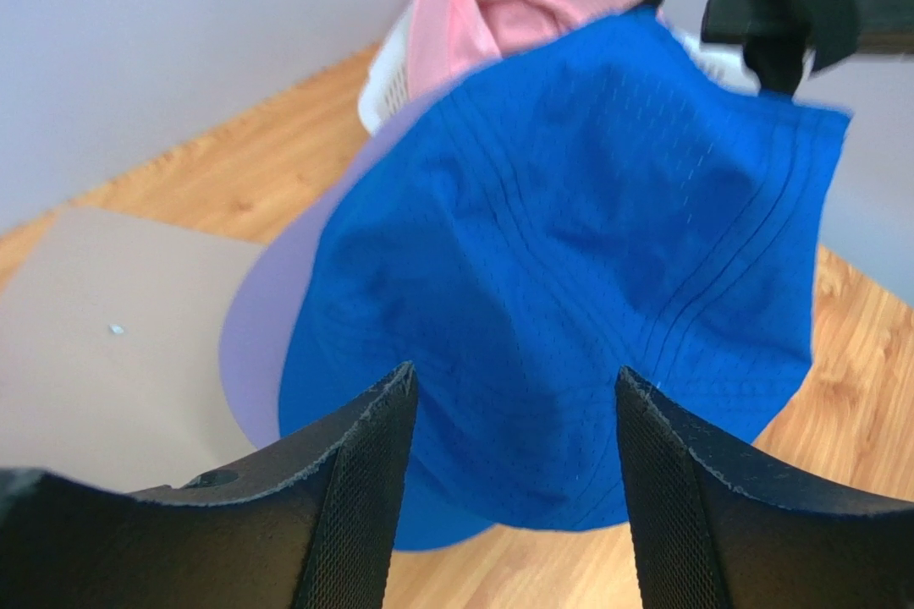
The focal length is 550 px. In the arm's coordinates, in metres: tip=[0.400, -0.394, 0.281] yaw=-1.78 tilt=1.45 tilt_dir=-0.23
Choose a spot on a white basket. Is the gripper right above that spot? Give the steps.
White basket: pixel (383, 96)
Going straight down, the gripper lands at: (440, 547)
Offset right in the picture ≈ -0.078 m
Offset up in the picture ≈ 0.306 m
Picture right, in the arm's axes = (cos(yaw), sin(yaw)) = (cos(-1.78), sin(-1.78)) = (-0.208, -0.978)
Picture up, in the arm's axes = (-sin(yaw), cos(yaw)) = (0.978, -0.208)
Move = offset right · picture right + offset up · picture up = -0.078 · (-0.208, -0.978) + 0.306 · (0.978, -0.208) = (0.315, 0.013) m
Goal = tip + move = (0.400, -0.394) + (0.315, 0.013) = (0.715, -0.381) m
Length of the move = √(0.315² + 0.013²) = 0.315 m
Lined up (within 0.02 m)? 0.315 ≥ 0.02, so no
